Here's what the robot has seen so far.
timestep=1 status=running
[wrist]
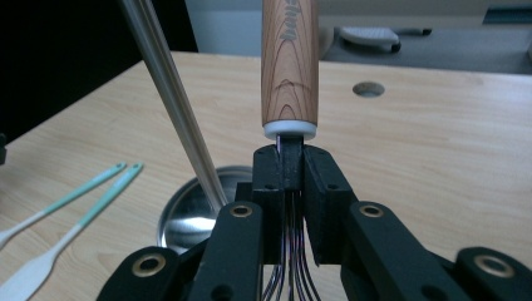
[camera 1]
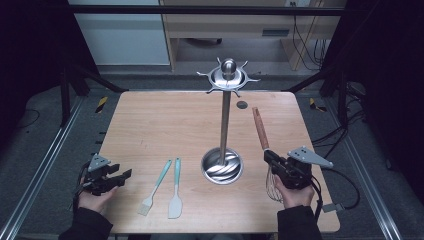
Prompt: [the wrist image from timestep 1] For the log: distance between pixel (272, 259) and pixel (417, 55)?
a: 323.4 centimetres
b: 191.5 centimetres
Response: b

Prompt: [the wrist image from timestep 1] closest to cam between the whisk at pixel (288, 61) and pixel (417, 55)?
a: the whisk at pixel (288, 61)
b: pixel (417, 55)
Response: a

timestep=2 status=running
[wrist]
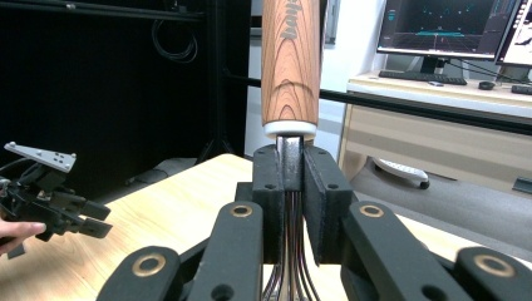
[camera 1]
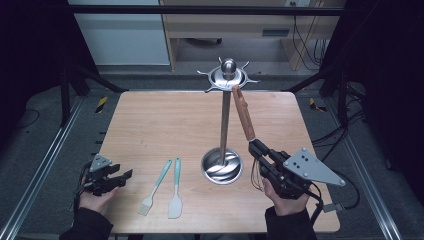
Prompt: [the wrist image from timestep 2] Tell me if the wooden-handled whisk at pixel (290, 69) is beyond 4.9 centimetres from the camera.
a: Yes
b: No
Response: a

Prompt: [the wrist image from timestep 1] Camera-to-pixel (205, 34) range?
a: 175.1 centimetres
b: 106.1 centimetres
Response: a

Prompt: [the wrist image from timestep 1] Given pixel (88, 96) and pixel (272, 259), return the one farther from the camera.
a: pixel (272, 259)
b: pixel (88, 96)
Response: b

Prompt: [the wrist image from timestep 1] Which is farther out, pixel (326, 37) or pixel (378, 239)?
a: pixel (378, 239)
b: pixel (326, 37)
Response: b

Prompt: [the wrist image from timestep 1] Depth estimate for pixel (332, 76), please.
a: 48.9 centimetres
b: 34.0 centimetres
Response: a

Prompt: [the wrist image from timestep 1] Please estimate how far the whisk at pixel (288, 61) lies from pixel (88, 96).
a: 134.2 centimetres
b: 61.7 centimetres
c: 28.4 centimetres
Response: b

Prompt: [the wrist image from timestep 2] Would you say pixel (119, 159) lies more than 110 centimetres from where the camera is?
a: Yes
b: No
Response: a

